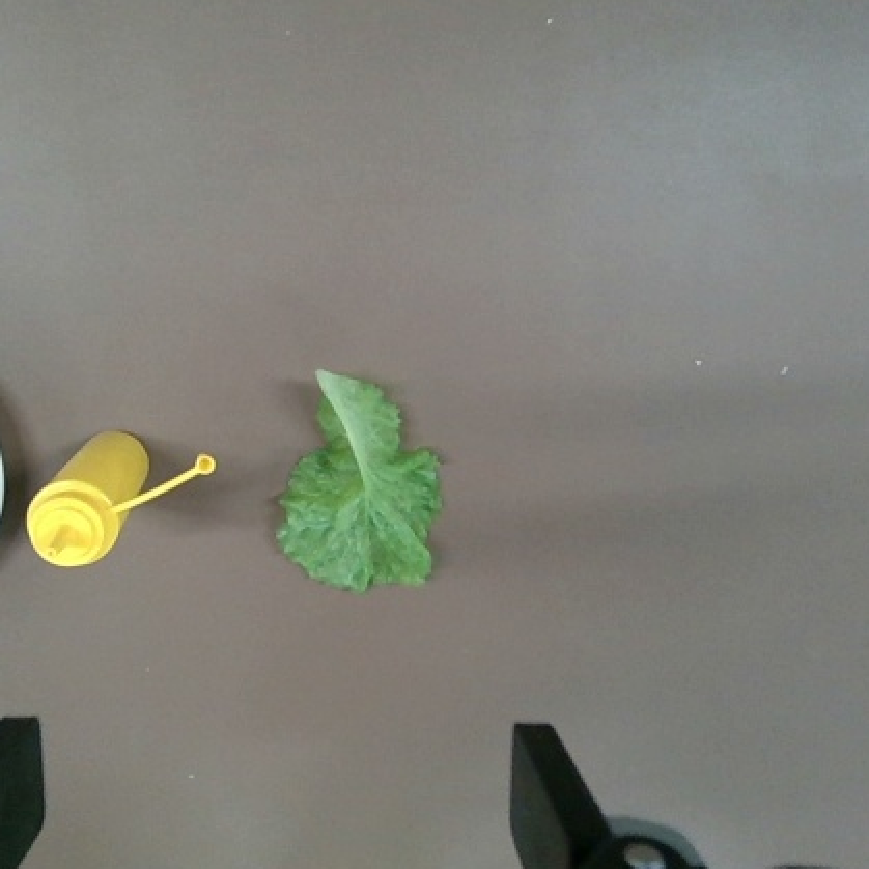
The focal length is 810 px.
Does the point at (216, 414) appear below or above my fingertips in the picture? Above
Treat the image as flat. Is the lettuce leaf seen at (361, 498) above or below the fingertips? Above
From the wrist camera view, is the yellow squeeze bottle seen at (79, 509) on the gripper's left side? Yes
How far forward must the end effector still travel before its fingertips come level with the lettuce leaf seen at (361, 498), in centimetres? 38.7
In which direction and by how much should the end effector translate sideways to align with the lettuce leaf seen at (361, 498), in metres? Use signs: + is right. +0.032
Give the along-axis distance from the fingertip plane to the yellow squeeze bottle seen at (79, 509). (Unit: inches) 9.8
